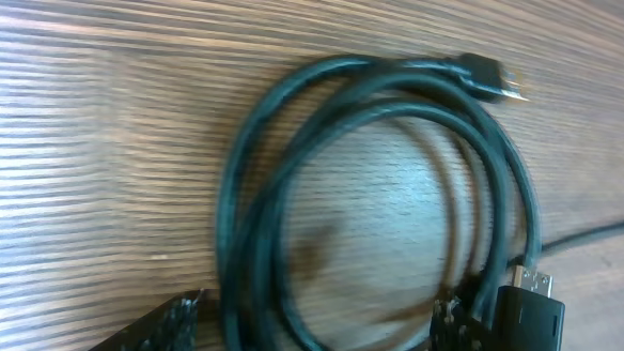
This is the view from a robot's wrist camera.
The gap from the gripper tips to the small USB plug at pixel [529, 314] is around 9.7 centimeters.
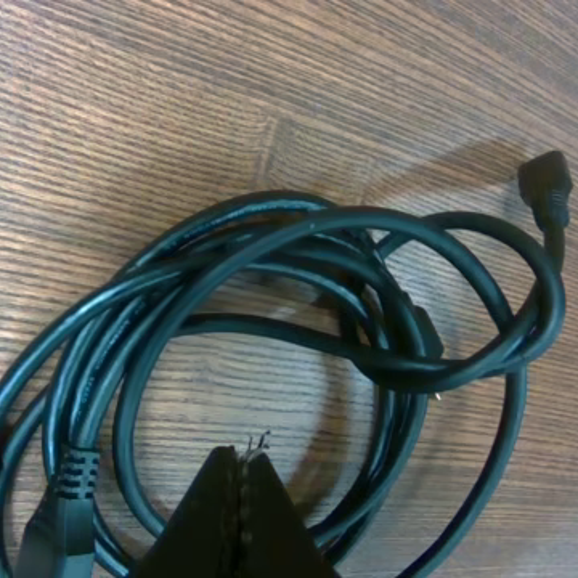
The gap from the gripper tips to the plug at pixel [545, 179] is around 15.0 centimeters.
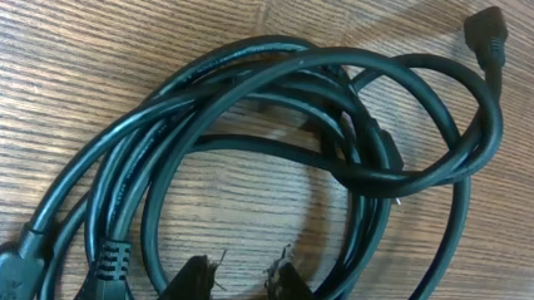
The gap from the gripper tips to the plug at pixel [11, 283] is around 7.5 centimeters.
